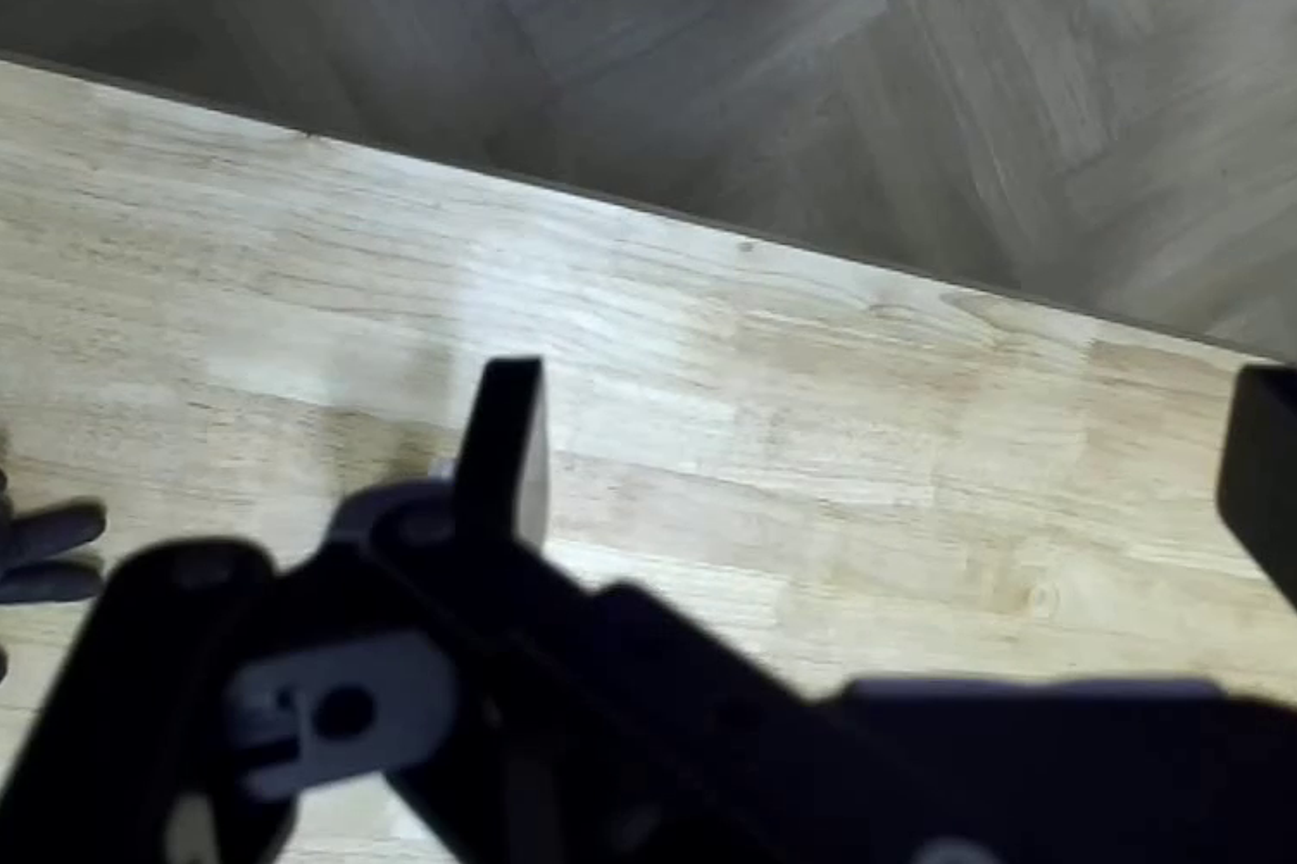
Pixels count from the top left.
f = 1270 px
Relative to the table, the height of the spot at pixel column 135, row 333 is zero centimetres.
